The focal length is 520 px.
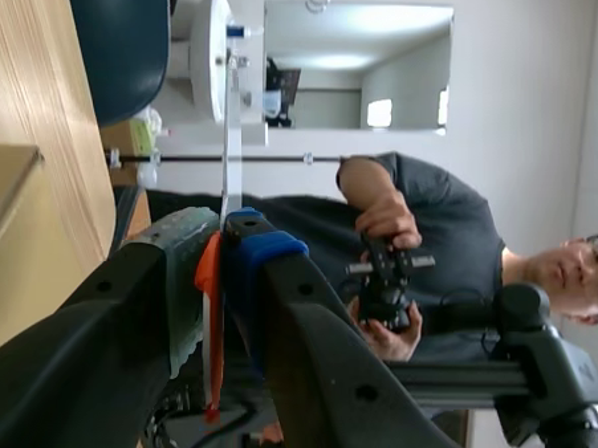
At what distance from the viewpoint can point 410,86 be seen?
2911 millimetres

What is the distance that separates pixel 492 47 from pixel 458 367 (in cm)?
212.6

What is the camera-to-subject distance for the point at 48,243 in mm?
182

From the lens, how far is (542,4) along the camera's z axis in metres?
2.55

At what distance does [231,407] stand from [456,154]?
211.2 cm

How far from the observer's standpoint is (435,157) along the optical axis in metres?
2.68

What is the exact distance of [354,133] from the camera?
104.72 inches

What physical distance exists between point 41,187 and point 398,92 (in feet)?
9.89

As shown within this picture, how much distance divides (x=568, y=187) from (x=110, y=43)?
8.881 feet

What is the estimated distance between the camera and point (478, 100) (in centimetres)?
262.8

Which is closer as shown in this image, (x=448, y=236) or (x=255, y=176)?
(x=448, y=236)

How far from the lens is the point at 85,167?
510 mm

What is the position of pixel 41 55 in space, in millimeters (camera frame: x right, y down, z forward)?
(-204, -134, 397)

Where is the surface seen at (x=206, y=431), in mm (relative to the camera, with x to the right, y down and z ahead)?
(-164, 366, 910)

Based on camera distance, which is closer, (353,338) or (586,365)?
(353,338)

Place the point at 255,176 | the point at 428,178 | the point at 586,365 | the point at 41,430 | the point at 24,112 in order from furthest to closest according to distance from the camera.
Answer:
the point at 255,176, the point at 428,178, the point at 586,365, the point at 24,112, the point at 41,430

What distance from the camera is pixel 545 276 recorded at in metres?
1.09

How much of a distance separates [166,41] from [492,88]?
237.8 cm

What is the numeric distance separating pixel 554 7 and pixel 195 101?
5.910 feet

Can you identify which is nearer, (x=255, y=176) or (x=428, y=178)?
(x=428, y=178)

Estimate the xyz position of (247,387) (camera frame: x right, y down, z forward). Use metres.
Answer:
(-0.087, 0.275, 0.871)

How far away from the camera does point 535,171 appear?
2704 millimetres

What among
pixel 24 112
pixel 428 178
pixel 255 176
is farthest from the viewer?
pixel 255 176
